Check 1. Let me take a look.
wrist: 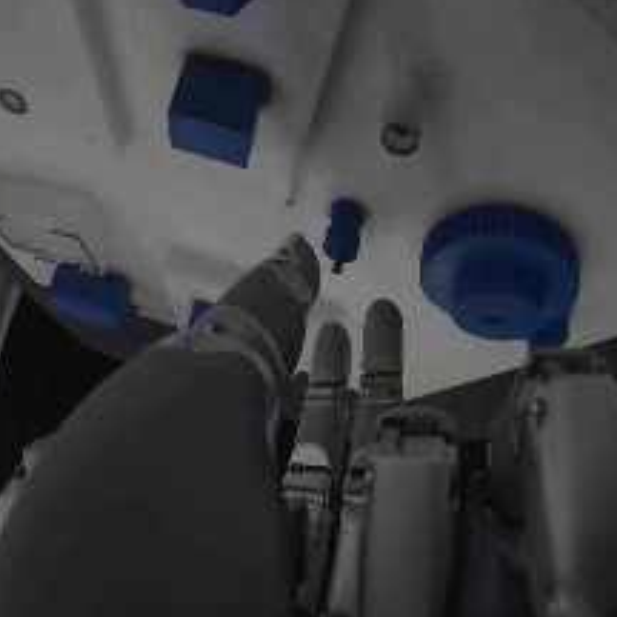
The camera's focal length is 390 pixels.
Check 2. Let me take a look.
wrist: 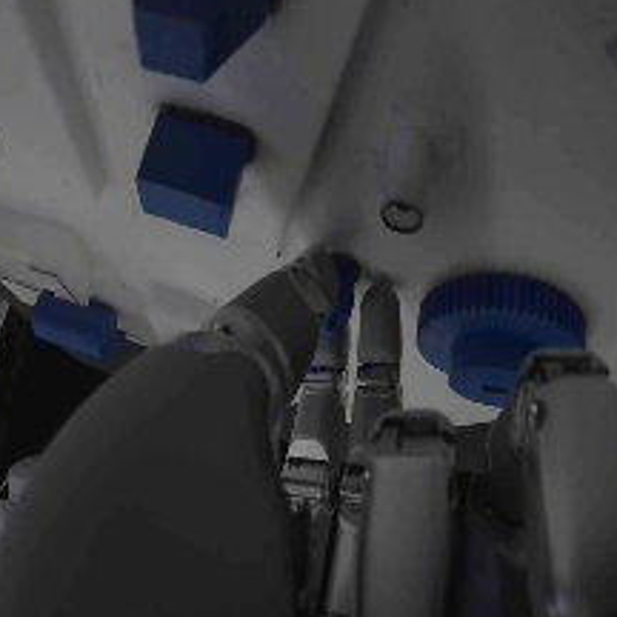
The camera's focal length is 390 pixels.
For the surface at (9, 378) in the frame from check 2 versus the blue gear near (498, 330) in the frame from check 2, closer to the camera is the blue gear near (498, 330) in the frame from check 2.
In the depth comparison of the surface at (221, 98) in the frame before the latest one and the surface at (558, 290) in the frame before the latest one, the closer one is the surface at (221, 98) in the frame before the latest one.
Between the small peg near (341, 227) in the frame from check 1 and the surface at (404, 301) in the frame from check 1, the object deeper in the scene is the surface at (404, 301) in the frame from check 1.
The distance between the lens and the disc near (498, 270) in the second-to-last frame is 132 mm.
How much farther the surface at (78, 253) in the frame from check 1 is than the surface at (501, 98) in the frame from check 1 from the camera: 99 mm.
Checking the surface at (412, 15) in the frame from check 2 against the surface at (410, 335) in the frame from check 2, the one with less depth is the surface at (412, 15) in the frame from check 2.
